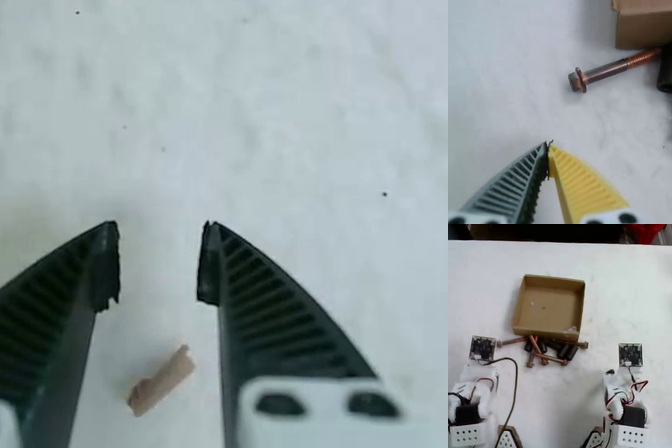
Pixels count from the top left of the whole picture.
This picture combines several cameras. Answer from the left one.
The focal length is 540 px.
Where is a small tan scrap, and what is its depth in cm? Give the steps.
Position in the image: (161, 382)
Opposite edges: (131, 408), (190, 355)
Apparent size = sqrt((190 - 131)**2 + (408 - 355)**2) = 79 px
Real size ~ 2.0 cm
Depth = focal length * real size / apparent size = 540 * 2.0 / 79 = 13.7 cm
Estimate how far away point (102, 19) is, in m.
0.171
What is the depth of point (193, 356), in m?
0.149
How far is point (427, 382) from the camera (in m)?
0.152
